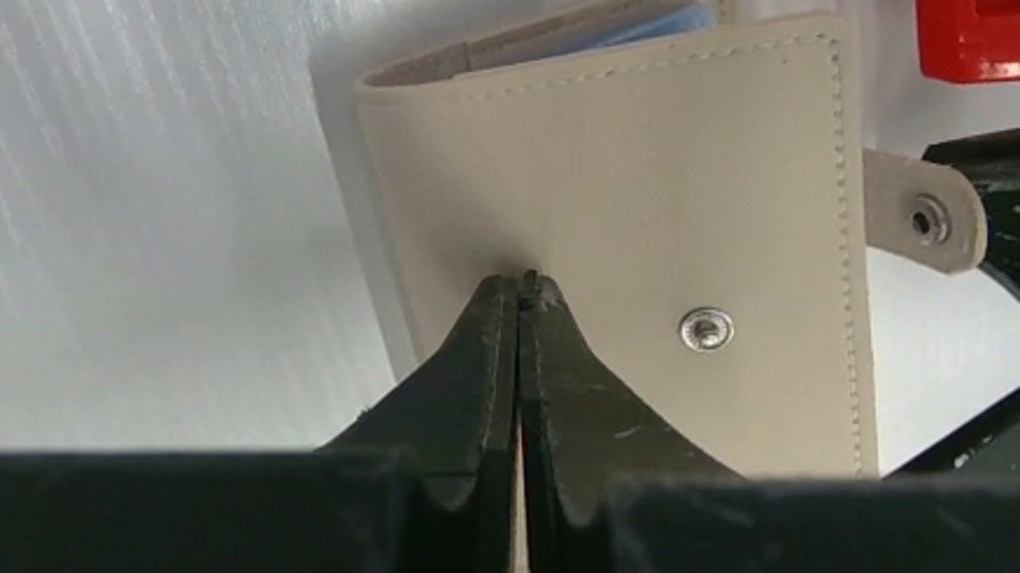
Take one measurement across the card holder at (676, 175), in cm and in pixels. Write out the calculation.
Actual size ≈ 8.6 cm
Edge pixels: (362, 86), (866, 268)
Size in the image = √((866 − 362)² + (268 − 86)²) = 536 px
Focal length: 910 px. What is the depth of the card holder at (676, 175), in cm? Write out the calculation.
Distance from the camera = focal length × actual size ÷ size in the image = 910 × 8.6 ÷ 536 = 14.6 cm
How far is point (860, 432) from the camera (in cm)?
15.7
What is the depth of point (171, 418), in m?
0.153
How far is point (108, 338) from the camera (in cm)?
14.4
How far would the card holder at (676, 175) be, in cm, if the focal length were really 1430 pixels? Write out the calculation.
Distance from the camera = focal length × actual size ÷ size in the image = 1430 × 8.6 ÷ 536 = 22.9 cm
